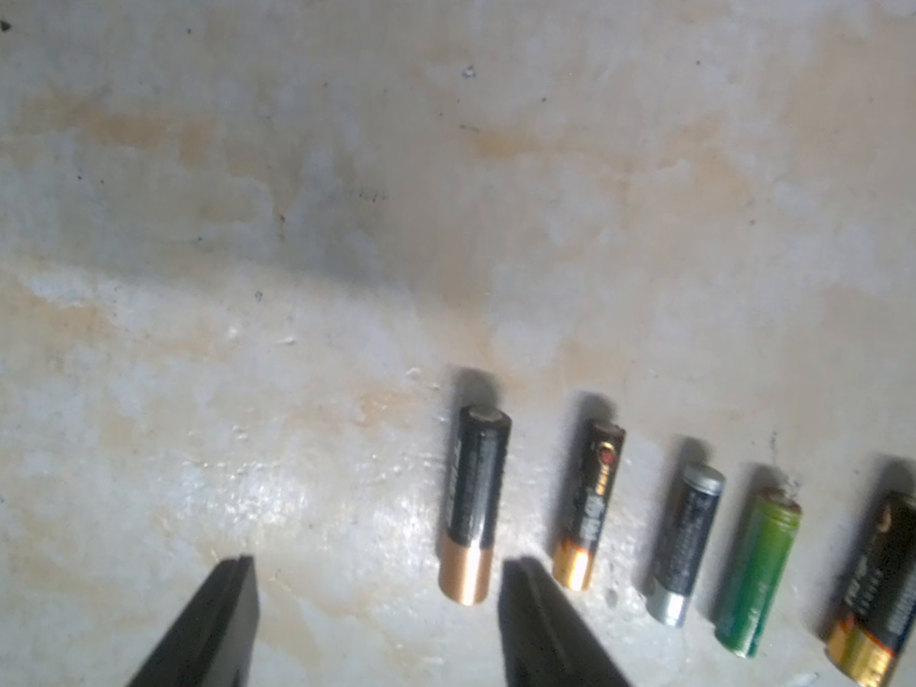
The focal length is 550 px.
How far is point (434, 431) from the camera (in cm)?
15.1
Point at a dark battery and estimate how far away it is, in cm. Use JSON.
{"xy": [894, 569], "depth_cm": 14.3}
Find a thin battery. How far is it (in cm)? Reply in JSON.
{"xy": [678, 556], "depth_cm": 14.7}
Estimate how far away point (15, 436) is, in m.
0.155
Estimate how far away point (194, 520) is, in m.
0.157
